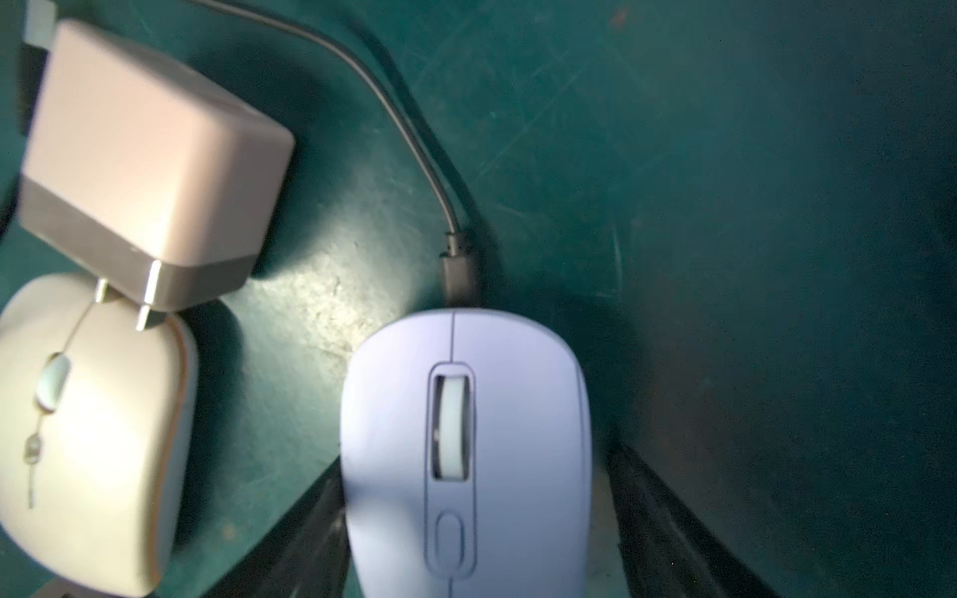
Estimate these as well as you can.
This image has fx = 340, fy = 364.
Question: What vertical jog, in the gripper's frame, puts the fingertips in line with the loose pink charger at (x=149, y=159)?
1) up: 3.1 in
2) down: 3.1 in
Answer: 1)

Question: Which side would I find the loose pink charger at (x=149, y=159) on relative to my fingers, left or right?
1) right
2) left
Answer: 2)

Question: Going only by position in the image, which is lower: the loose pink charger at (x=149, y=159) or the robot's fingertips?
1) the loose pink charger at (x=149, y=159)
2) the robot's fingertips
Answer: 2)

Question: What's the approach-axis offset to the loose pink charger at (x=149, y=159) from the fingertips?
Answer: 0.4 in.

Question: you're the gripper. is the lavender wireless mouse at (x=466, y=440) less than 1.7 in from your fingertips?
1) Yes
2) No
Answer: 1)

